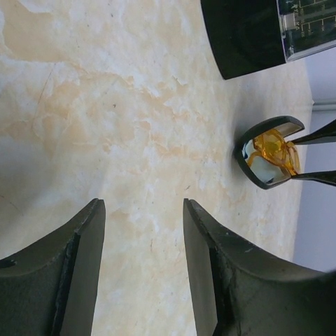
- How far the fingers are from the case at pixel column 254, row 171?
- I'd put it at 259 mm.
